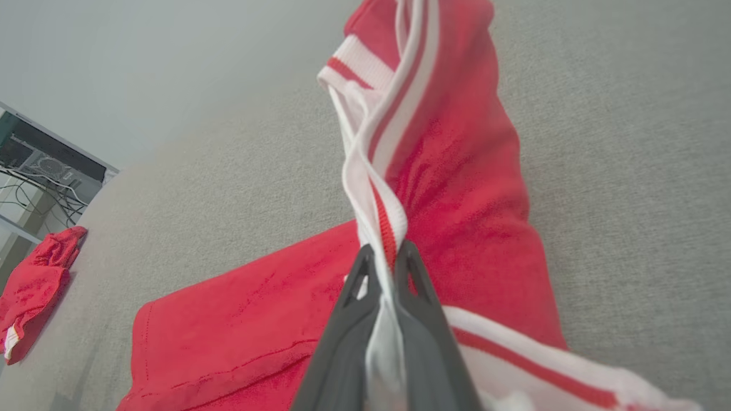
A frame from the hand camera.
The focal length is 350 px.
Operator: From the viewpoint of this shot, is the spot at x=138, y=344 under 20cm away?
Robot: no
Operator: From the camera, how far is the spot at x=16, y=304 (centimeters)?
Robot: 45.9cm
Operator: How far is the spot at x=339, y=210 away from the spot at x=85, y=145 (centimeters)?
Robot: 105.8cm
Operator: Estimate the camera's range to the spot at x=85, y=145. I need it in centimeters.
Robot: 97.8cm
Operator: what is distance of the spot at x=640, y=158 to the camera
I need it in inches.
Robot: 6.3in
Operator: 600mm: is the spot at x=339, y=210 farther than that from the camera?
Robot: no
